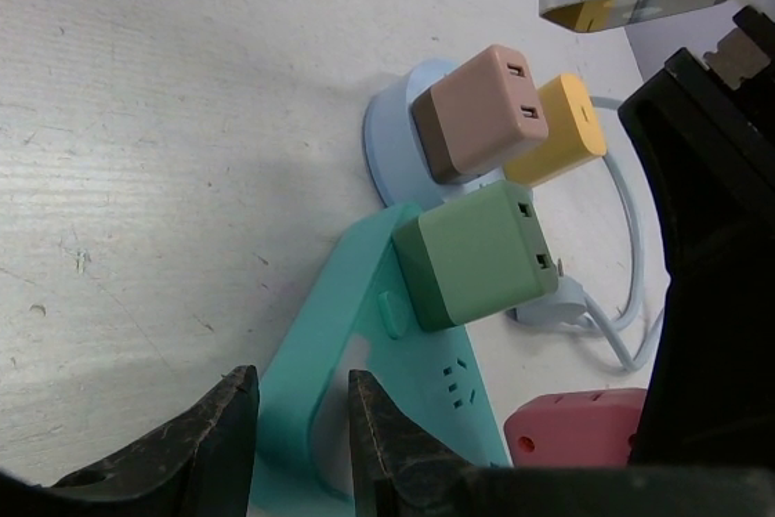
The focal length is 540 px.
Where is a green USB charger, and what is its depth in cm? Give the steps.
Pixel: (473, 255)
Opposite edges: (405, 279), (541, 232)
Size in pixels = sqrt((541 - 405)^2 + (279 - 232)^2) = 144 px
Real size: about 4.7 cm
Depth = focal length * real size / size in pixels = 540 * 4.7 / 144 = 17.6 cm
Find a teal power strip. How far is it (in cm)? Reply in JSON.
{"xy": [355, 322], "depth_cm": 16.5}
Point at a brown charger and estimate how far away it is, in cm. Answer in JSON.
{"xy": [478, 119], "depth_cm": 21.6}
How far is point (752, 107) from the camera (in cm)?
10.4
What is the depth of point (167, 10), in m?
0.207
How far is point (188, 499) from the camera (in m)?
0.072
